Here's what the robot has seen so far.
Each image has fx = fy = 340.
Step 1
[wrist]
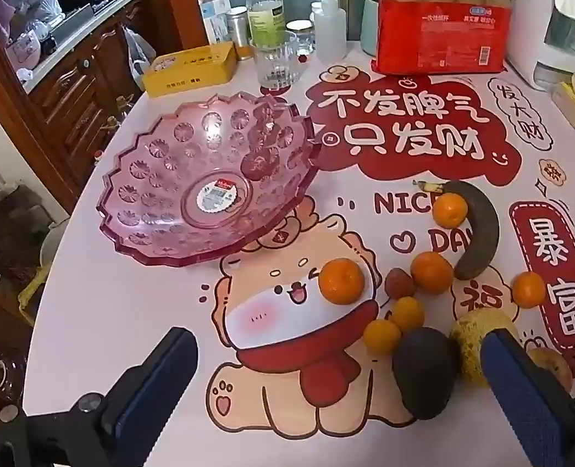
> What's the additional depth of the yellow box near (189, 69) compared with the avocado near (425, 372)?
Along the optical axis, the yellow box near (189, 69) is offset behind the avocado near (425, 372) by 34.5 centimetres.
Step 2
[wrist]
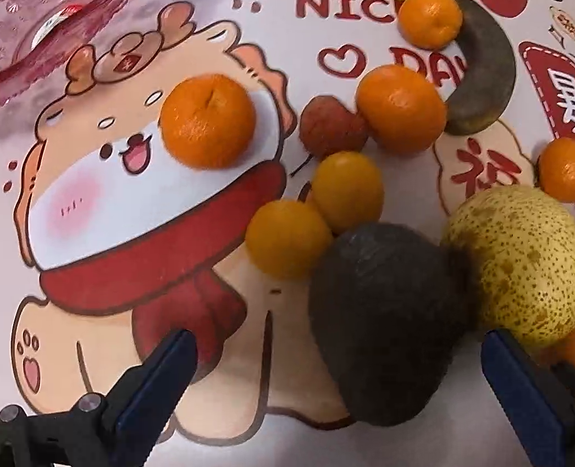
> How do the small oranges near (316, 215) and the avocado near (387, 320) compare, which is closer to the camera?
From the camera's viewpoint, the closer of the small oranges near (316, 215) and the avocado near (387, 320) is the avocado.
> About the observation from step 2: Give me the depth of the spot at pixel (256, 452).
The spot at pixel (256, 452) sits 13.2 centimetres from the camera.
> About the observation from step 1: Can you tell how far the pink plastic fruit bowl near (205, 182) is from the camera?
Looking through the camera, the pink plastic fruit bowl near (205, 182) is about 45.2 centimetres away.
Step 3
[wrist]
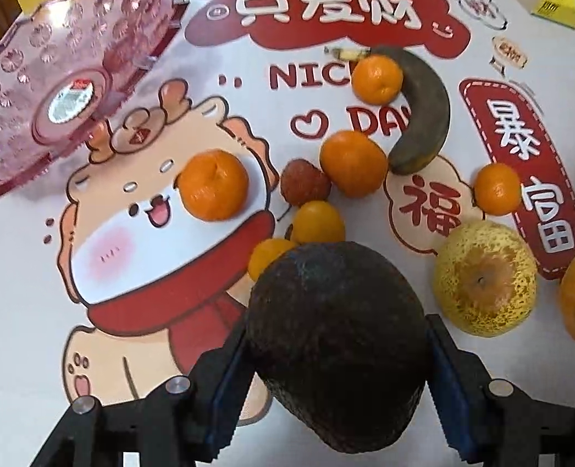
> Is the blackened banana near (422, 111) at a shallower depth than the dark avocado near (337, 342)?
Nope.
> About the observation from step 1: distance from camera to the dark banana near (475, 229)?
From where the picture was taken, the dark banana near (475, 229) is about 33.4 centimetres away.
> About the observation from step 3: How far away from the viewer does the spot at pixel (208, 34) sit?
The estimated depth of the spot at pixel (208, 34) from the camera is 29.4 centimetres.
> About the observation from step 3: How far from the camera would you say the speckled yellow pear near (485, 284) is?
The z-distance from the camera to the speckled yellow pear near (485, 284) is 16.0 centimetres.
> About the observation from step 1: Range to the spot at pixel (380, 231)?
The depth at the spot at pixel (380, 231) is 37.3 centimetres.
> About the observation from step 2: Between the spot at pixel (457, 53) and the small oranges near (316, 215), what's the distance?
The small oranges near (316, 215) lie at a distance from the spot at pixel (457, 53) of about 16.6 centimetres.
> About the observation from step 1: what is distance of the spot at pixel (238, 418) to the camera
The estimated depth of the spot at pixel (238, 418) from the camera is 28.1 centimetres.
